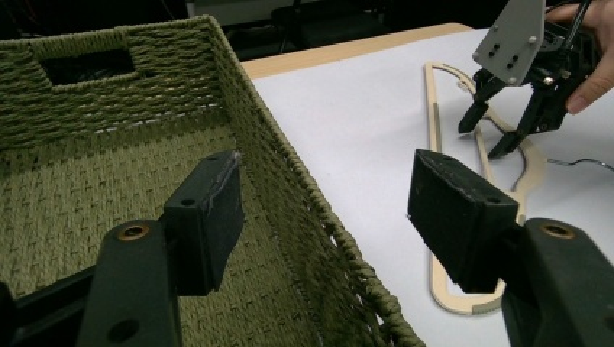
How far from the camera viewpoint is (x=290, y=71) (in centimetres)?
54.3

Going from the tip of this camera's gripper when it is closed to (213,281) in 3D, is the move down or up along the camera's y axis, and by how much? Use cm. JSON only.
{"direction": "down", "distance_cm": 3.2}

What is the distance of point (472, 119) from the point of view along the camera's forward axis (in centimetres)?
38.0

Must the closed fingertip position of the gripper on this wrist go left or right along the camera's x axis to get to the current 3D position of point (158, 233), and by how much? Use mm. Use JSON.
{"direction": "left", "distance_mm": 38}

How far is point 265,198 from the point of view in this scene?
278 mm

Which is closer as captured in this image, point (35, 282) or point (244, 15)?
point (35, 282)

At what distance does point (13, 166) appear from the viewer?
0.328m

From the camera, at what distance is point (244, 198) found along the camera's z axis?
0.306 m

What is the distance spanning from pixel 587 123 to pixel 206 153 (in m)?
0.500

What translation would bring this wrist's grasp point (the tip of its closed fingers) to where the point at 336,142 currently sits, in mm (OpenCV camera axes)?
(31, -33, 270)

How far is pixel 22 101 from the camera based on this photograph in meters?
0.317

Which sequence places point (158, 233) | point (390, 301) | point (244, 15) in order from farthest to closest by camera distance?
point (244, 15)
point (390, 301)
point (158, 233)

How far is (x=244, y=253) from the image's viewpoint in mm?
262

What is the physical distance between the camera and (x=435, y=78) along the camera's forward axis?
1.626ft

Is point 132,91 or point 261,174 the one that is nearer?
point 261,174

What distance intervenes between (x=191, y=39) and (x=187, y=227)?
0.327m

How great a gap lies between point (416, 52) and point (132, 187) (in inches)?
19.72

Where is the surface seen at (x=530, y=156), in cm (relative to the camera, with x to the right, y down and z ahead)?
(26.2, -2.0, 36.5)

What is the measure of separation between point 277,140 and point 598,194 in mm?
359

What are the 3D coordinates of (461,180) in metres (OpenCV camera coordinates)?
(0.042, 0.002, 0.086)

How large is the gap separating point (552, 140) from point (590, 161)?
1.74 inches

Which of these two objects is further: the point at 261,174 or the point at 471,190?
the point at 261,174

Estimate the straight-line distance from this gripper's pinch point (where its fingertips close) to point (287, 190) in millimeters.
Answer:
95

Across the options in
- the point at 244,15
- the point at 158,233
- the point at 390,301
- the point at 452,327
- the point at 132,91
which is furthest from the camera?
the point at 244,15

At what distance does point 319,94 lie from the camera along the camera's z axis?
45.3cm

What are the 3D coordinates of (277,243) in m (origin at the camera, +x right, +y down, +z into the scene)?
(-0.026, 0.060, 0.270)

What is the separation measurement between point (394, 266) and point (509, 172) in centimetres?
19.2
